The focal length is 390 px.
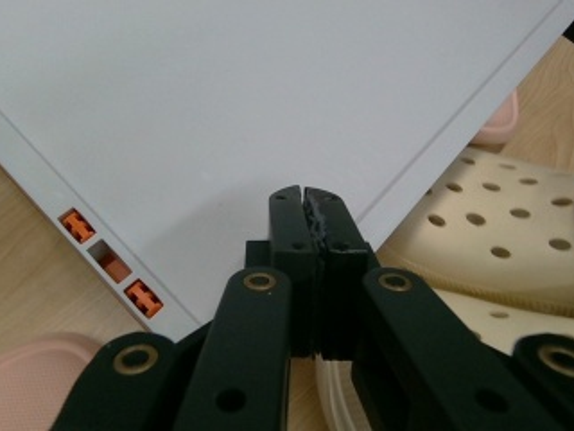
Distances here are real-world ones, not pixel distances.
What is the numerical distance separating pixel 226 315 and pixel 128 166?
6.6 cm

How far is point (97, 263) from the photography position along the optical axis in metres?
0.10

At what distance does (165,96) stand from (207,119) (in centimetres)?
1.5

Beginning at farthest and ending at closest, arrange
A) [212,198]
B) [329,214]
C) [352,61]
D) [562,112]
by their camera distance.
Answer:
[562,112] → [352,61] → [212,198] → [329,214]

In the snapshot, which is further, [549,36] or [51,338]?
[51,338]

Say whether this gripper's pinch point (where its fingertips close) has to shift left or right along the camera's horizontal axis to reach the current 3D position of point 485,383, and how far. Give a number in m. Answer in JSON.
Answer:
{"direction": "right", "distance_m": 0.022}

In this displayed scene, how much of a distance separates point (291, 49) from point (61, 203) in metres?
0.09

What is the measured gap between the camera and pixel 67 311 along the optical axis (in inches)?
9.60

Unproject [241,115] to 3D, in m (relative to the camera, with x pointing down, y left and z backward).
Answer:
(-0.032, 0.015, -0.124)

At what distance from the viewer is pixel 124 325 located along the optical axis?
0.25 metres

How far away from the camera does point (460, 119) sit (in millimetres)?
142

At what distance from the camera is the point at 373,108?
13.7cm

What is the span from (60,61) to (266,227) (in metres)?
0.09

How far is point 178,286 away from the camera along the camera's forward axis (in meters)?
0.10

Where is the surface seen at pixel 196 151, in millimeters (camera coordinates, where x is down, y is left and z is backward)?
(-19, 28, -116)

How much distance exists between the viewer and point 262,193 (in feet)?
0.34

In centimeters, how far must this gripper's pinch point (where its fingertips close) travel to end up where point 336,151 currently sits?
3.3

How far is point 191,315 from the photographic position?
9.0 centimetres

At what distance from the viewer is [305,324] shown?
81 millimetres

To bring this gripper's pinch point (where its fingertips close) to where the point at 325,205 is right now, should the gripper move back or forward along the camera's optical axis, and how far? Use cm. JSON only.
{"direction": "back", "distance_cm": 1.9}

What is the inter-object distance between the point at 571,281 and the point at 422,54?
0.503ft

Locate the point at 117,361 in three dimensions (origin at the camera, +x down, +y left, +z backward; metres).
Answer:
(0.022, 0.025, -0.057)

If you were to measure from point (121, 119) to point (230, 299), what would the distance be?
7.5cm

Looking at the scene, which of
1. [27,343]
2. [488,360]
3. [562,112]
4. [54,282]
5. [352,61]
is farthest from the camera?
[562,112]

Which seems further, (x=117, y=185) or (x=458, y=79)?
(x=458, y=79)

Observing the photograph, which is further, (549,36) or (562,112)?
(562,112)

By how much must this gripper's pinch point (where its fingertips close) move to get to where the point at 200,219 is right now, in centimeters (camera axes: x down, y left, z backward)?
(-0.5, 2.8, 0.5)
